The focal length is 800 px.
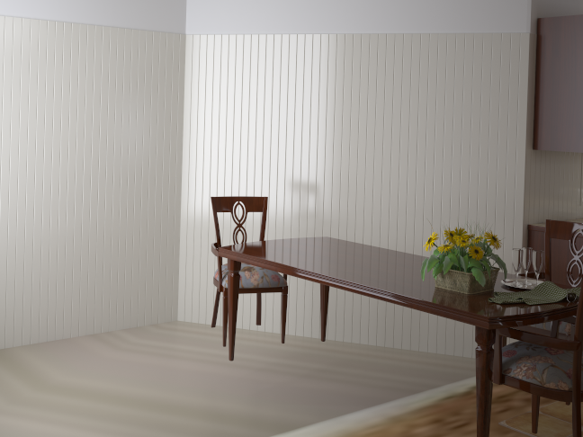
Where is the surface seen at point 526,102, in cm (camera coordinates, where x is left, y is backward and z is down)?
(-138, -469, -69)

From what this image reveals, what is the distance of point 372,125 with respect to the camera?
4.97 meters

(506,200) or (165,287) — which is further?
(165,287)

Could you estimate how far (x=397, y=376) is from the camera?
4.56 meters

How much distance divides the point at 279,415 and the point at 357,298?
54.4 inches

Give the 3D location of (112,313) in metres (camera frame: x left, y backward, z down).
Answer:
(1.15, -5.18, 0.61)

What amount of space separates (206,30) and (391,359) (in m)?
2.41

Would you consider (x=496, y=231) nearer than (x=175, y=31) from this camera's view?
Yes

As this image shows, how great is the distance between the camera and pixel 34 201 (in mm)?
4720

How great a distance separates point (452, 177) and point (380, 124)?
54cm

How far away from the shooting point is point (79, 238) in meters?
4.95

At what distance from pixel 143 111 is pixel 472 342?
250 centimetres

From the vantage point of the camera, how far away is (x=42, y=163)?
472 centimetres

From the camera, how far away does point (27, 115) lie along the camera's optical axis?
4614 mm

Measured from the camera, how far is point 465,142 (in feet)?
15.8

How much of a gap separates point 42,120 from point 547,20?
10.0 ft

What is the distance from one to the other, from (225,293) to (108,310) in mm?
1273

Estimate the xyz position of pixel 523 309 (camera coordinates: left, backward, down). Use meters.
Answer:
(-0.81, -2.90, 0.32)

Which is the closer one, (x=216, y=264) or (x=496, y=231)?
(x=496, y=231)

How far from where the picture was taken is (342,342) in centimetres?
518

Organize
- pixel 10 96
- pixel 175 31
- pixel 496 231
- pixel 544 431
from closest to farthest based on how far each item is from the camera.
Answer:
pixel 544 431
pixel 10 96
pixel 496 231
pixel 175 31

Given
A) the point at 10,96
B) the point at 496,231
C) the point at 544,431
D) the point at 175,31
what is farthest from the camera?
the point at 175,31

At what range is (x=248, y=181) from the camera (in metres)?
5.25
